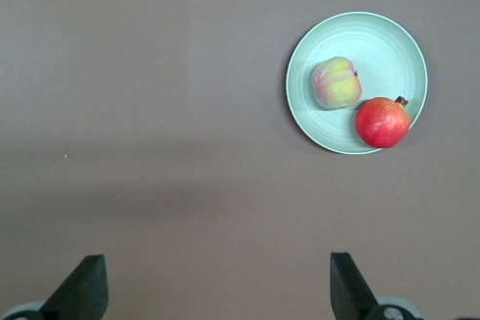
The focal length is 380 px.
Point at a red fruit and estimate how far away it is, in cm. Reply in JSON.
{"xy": [382, 121], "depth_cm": 56.3}
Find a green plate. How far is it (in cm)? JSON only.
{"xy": [386, 56], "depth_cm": 61.7}
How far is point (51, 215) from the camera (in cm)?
63.6
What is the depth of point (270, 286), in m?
0.650
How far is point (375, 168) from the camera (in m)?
0.636
